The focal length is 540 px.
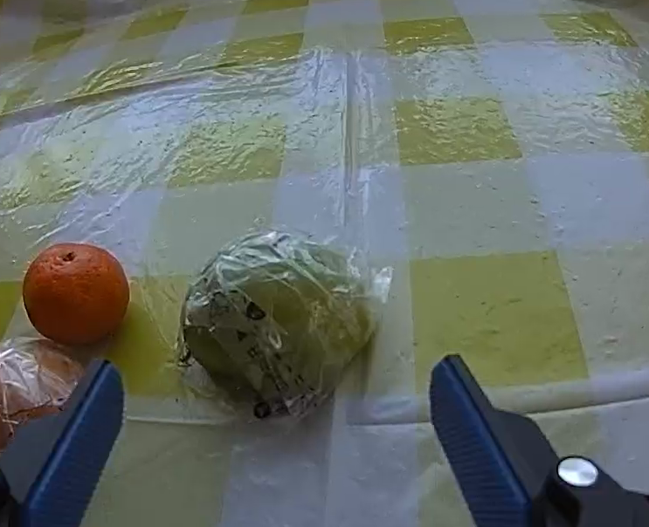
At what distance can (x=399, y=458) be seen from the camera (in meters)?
0.148

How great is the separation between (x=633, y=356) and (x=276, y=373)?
0.116 meters

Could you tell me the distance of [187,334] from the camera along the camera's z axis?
15.8 centimetres

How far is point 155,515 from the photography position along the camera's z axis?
0.474 ft

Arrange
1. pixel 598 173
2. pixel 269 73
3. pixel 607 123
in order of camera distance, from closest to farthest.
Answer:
pixel 598 173 < pixel 607 123 < pixel 269 73

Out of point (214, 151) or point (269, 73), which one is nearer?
point (214, 151)

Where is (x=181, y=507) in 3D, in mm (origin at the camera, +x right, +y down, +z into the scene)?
(-41, 74, 146)

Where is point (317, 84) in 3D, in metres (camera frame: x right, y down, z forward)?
(-0.003, -0.103, 0.297)

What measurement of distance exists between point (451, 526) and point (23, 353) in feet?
0.473

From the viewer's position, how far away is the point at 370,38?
0.331m

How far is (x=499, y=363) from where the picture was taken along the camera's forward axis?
0.164 meters

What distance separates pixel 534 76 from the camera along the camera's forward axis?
273 millimetres

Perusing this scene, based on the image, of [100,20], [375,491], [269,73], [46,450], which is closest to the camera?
[46,450]

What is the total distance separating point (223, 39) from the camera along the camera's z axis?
37.0 centimetres

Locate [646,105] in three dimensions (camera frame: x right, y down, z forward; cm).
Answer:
(17.5, -8.1, 24.3)

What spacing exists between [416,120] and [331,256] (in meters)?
0.119

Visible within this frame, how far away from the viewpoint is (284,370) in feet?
0.495

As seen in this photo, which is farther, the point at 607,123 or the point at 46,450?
the point at 607,123

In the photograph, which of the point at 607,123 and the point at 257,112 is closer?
the point at 607,123

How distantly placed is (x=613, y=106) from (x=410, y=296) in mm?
164

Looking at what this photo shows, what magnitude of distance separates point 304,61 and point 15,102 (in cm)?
24.5

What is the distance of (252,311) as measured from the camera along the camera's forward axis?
5.92 inches

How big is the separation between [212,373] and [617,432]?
12.8cm
